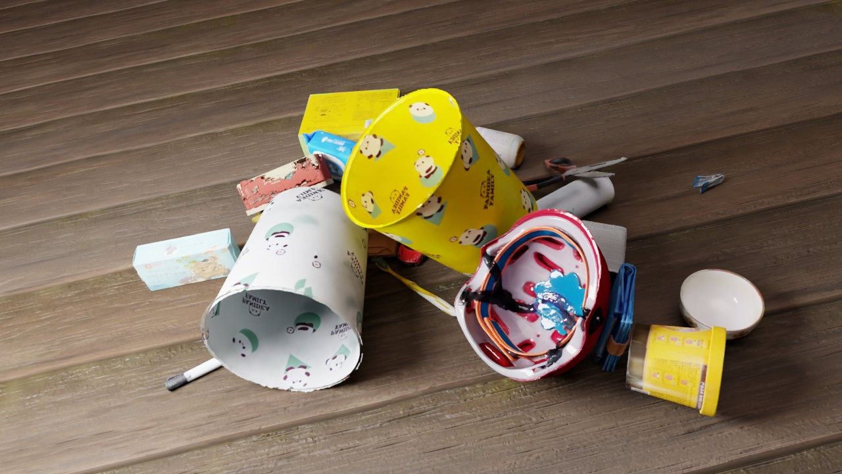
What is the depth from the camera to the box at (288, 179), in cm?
116.1
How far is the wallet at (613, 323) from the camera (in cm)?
86.9
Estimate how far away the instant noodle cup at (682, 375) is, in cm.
82.5
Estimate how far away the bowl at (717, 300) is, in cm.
90.0
